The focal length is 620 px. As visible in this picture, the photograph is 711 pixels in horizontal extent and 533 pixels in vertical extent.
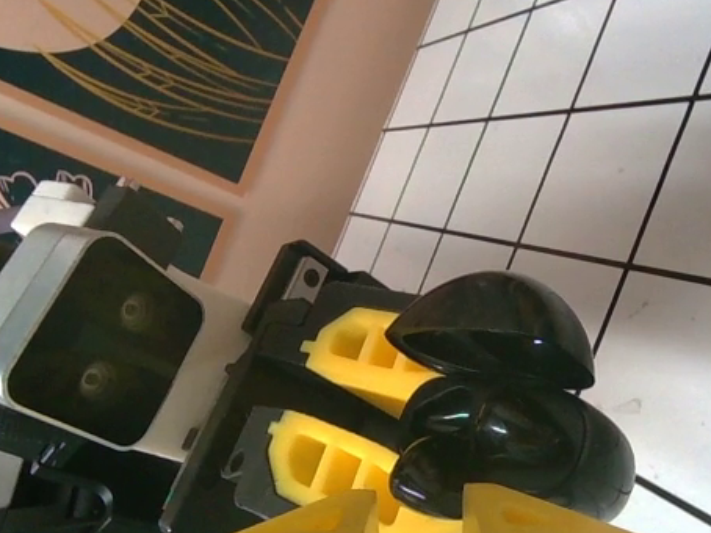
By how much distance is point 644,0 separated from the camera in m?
0.395

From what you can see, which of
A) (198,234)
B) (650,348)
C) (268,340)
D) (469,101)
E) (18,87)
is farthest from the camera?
(198,234)

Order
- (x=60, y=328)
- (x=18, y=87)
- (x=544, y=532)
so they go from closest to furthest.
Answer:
1. (x=544, y=532)
2. (x=60, y=328)
3. (x=18, y=87)

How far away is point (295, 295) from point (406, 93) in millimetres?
527

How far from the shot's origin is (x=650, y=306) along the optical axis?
0.307 metres

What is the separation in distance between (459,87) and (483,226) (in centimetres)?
17.8

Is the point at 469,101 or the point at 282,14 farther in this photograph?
the point at 282,14

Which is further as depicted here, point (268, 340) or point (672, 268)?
point (672, 268)

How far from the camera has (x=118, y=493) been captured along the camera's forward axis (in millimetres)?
257

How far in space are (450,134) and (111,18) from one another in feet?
1.218

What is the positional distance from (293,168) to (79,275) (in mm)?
618

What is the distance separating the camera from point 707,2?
34.7cm

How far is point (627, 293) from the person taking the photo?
0.322 m

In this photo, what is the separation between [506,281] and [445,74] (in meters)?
0.542

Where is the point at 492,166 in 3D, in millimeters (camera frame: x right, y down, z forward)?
(108, -78, 482)

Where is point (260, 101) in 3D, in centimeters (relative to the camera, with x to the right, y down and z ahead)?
(-10.6, -18.7, 72.1)

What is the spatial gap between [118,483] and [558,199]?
0.991ft

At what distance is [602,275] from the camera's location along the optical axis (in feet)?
1.126

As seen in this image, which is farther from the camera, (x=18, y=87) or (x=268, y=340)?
(x=18, y=87)

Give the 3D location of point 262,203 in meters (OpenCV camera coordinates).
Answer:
(-0.107, -0.073, 0.735)

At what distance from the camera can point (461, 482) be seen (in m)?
0.108

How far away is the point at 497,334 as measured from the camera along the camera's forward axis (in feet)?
0.349

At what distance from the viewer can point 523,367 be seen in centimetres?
11.1
